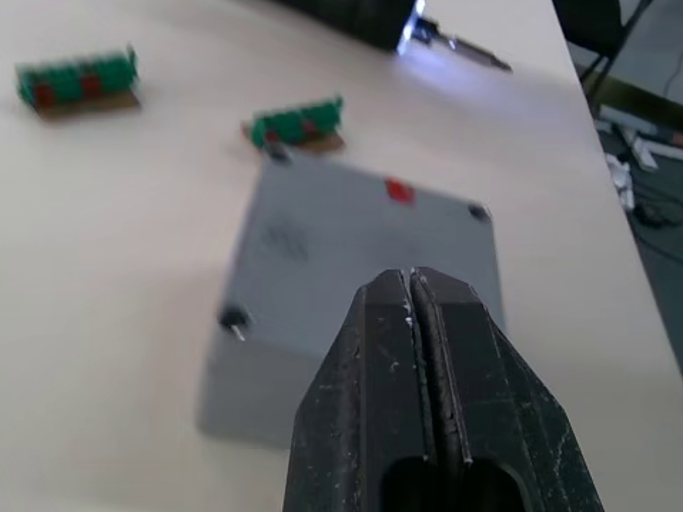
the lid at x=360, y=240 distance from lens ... 15 cm
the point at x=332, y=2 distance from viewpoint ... 31 cm
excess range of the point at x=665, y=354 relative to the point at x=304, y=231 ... 8 cm
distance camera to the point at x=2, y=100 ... 22 cm
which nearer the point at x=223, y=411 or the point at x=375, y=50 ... The point at x=223, y=411
